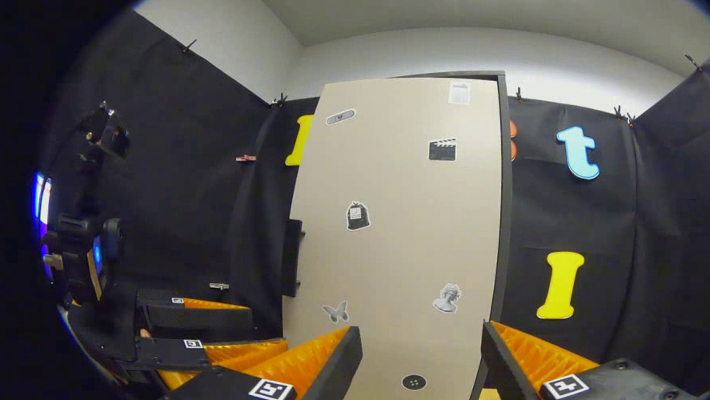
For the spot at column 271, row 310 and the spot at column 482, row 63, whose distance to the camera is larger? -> The more distant is the spot at column 482, row 63.
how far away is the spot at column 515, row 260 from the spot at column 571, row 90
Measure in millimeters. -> They're about 1308 millimeters apart.
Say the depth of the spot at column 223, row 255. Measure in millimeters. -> The camera is 1052 millimeters from the spot at column 223, row 255.
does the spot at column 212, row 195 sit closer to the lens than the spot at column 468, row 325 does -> no
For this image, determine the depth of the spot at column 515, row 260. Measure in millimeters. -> The spot at column 515, row 260 sits about 711 millimeters away.
